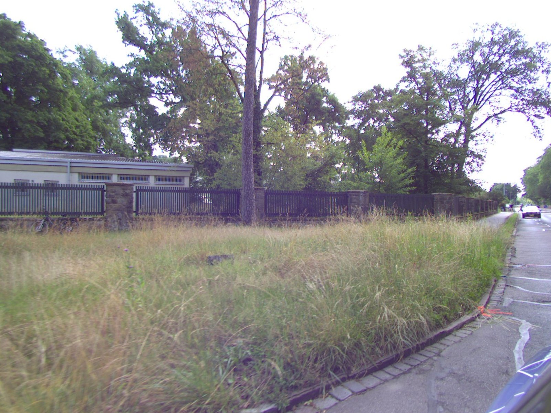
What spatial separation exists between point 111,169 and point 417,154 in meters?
26.0

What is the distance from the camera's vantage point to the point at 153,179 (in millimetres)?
23148

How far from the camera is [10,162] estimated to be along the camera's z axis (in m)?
19.9

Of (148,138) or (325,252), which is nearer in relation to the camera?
(325,252)

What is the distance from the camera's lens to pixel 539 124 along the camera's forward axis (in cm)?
4389

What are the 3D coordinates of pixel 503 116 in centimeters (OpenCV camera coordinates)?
(2788, -1065, 4364)

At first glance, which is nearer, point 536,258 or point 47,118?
point 536,258

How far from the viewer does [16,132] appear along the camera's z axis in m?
29.7

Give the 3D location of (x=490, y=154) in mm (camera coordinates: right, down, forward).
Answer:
(28144, -6623, 46805)

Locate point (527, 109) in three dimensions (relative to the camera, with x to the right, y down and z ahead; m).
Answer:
(27.41, -10.24, 39.03)

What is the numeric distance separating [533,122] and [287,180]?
1545 inches

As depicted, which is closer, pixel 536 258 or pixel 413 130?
pixel 536 258

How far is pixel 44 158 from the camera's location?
20495 millimetres

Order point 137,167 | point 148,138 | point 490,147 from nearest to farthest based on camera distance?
1. point 137,167
2. point 148,138
3. point 490,147

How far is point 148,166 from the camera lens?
22.9m

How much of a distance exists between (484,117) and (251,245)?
165 ft

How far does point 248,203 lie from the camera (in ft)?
50.8

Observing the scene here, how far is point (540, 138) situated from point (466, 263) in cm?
4962

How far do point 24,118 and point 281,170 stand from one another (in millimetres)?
24107

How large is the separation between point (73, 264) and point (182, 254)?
2034mm

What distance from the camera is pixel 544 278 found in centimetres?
797

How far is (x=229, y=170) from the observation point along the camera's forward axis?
20.4 m

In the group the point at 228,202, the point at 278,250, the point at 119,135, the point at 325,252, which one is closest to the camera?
the point at 278,250
